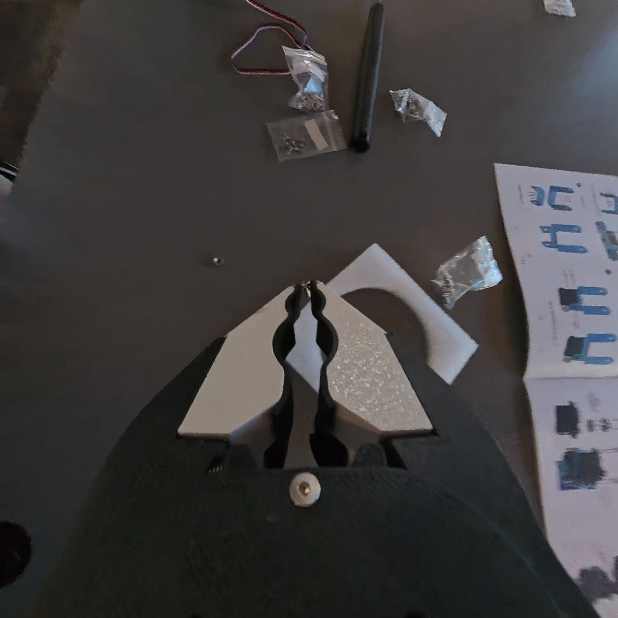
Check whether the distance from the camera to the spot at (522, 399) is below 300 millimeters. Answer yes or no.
yes
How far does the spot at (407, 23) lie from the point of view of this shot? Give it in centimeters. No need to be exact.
Approximately 27 centimeters.
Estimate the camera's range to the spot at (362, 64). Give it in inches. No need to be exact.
The spot at (362, 64) sits about 10 inches away.
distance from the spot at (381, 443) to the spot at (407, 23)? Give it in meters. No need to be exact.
They're about 0.40 meters apart.
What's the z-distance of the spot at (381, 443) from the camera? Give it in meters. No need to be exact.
Depth: 0.06 meters.
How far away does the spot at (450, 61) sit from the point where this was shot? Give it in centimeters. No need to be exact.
It's roughly 27 centimeters from the lens.
